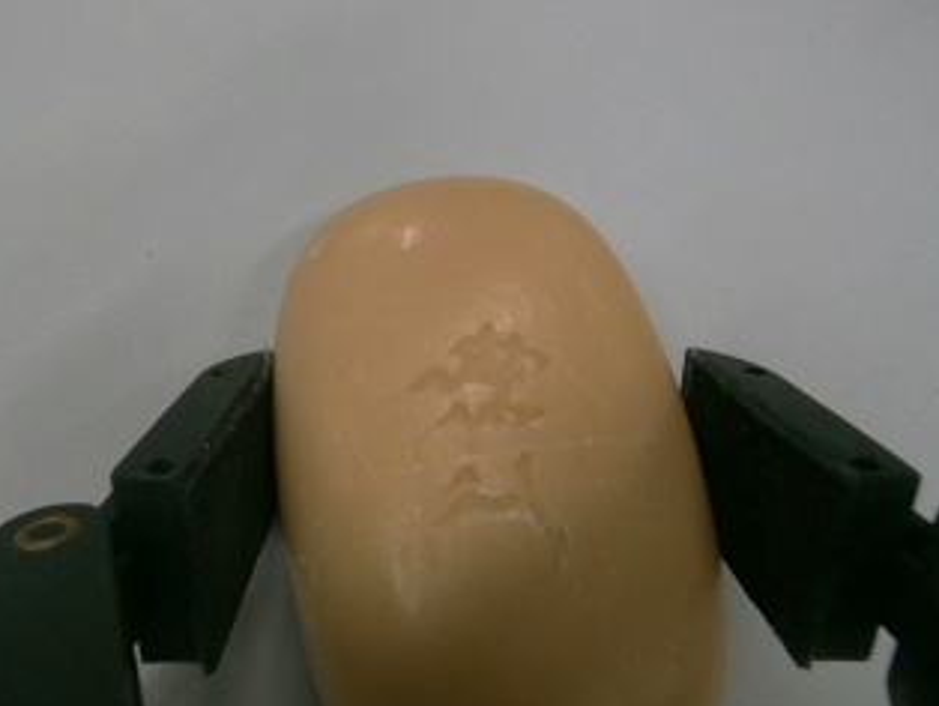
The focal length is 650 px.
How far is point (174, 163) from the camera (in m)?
0.125
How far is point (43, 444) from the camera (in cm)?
10.7
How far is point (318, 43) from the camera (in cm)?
13.6
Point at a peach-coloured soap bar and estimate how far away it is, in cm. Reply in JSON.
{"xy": [503, 539], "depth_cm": 7.0}
